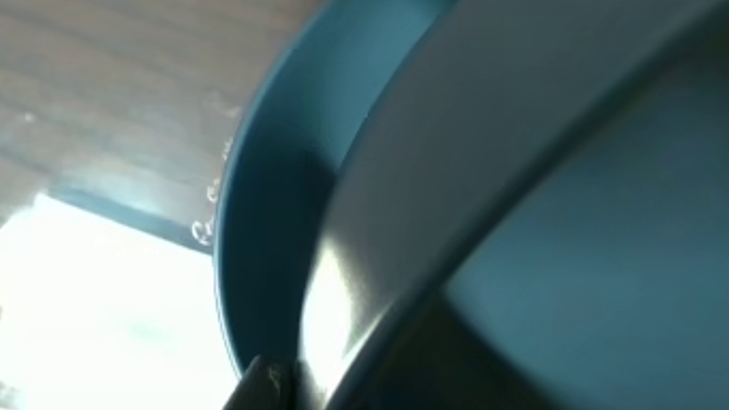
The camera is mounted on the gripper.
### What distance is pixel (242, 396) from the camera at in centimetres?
approximately 7.8cm

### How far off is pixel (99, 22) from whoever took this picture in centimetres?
approximately 21.2cm

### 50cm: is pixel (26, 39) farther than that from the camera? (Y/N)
N

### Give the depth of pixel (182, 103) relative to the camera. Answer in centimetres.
approximately 22.2cm

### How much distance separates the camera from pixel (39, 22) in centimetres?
approximately 21.0cm

